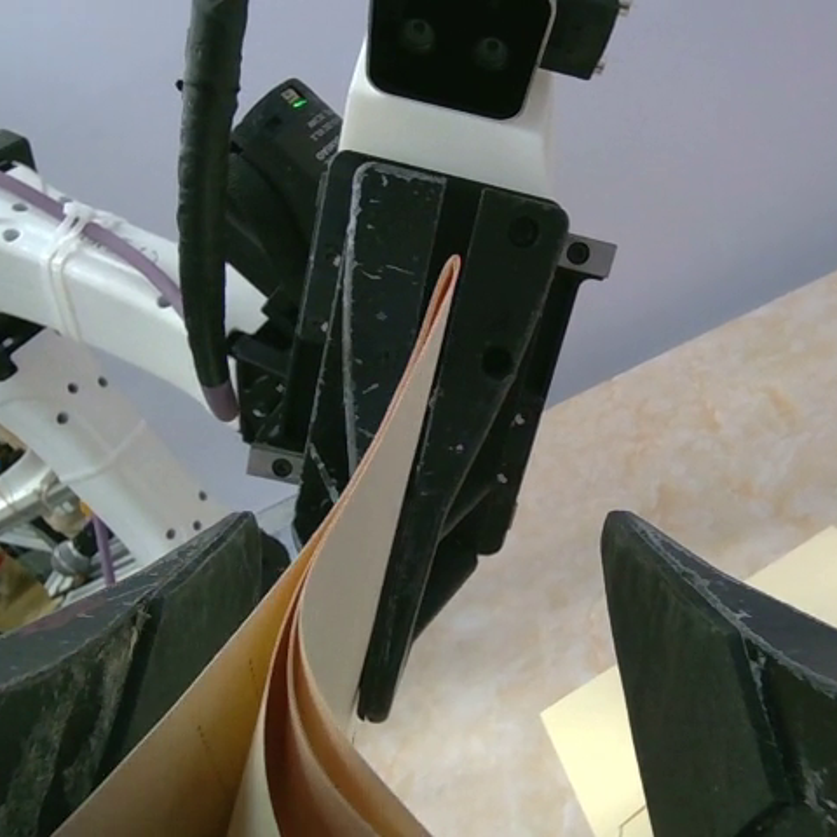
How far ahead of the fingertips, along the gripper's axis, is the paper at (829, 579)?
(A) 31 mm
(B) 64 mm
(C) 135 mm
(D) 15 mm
C
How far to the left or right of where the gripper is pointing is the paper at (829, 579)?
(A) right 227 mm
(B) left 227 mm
A
